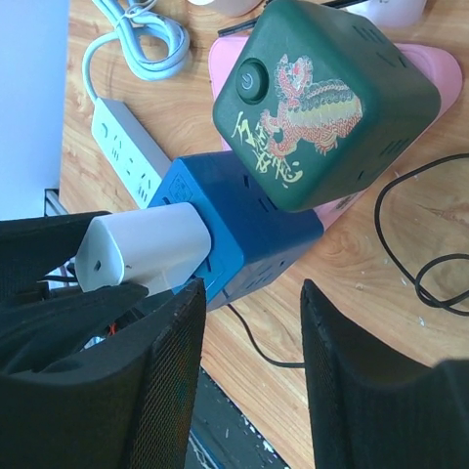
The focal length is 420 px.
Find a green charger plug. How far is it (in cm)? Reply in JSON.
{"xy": [326, 102], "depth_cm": 12.8}
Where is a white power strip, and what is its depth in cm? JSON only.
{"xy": [140, 161], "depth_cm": 37.0}
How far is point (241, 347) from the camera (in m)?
0.319
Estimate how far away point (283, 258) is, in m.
0.201
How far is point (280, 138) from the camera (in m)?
0.143
